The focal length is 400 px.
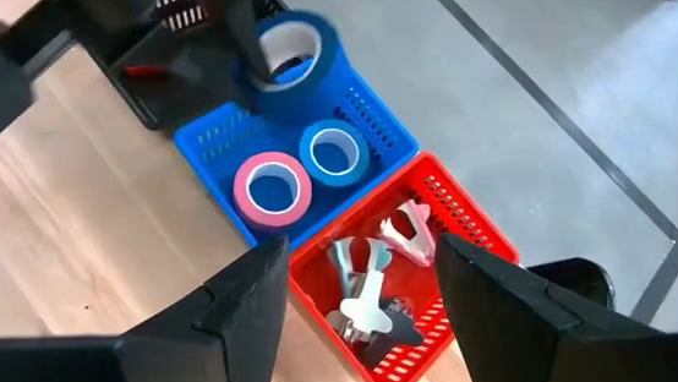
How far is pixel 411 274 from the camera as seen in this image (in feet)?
1.094

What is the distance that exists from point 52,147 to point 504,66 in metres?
1.688

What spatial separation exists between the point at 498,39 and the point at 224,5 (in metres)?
1.782

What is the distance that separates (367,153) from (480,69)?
144.6 centimetres

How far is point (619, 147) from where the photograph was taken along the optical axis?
1.634 m

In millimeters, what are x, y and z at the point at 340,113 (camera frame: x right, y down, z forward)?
(2, -70, 356)

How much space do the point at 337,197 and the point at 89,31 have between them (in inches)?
8.61

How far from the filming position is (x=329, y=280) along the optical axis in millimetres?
314

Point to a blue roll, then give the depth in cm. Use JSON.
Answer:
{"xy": [335, 152], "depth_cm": 35.1}

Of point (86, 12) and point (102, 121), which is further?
point (102, 121)

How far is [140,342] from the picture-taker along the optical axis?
3.7 cm

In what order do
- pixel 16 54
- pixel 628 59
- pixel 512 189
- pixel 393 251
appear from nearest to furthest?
pixel 16 54
pixel 393 251
pixel 512 189
pixel 628 59

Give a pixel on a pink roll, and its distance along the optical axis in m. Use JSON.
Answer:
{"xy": [272, 189], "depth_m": 0.326}

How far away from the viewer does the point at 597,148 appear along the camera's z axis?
5.249 feet

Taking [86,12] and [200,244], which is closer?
[86,12]

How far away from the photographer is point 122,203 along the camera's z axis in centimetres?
29.6

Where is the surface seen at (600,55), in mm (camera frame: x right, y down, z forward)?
(1211, -627, 1830)

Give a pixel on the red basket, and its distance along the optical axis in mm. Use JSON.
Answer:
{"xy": [439, 209], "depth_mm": 334}

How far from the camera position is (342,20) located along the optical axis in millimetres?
1495

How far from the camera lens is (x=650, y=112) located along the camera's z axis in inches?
69.74
